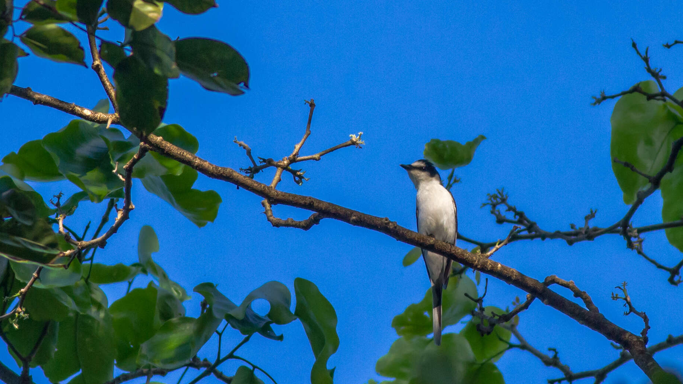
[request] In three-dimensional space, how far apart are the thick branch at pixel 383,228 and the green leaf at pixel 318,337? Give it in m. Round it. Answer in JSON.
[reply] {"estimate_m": 0.12}
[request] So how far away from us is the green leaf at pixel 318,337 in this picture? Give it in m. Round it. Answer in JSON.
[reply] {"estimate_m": 0.77}
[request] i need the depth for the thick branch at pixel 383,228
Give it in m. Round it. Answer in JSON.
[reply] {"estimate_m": 0.76}
